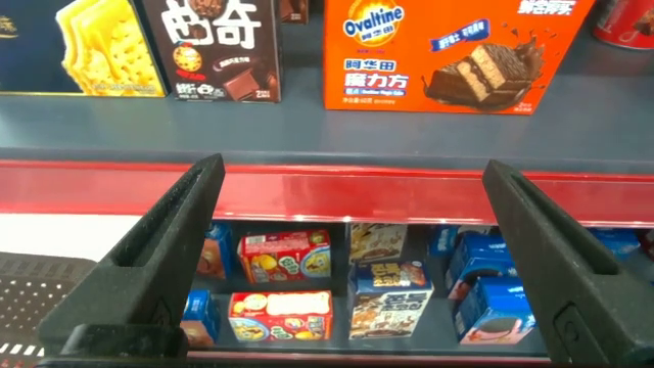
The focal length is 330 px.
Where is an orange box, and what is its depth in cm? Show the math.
Location: (444, 55)
Opposite edges: (325, 57), (562, 57)
Apparent size = 562 − 325 = 237 px
Real size ≈ 15.8 cm
Depth = focal length × real size / apparent size = 330 × 15.8 / 237 = 22.0 cm
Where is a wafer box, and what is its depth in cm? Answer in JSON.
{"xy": [74, 41], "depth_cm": 24.4}
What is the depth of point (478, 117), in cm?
25.6
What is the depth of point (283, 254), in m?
0.549
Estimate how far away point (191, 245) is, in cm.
9.6
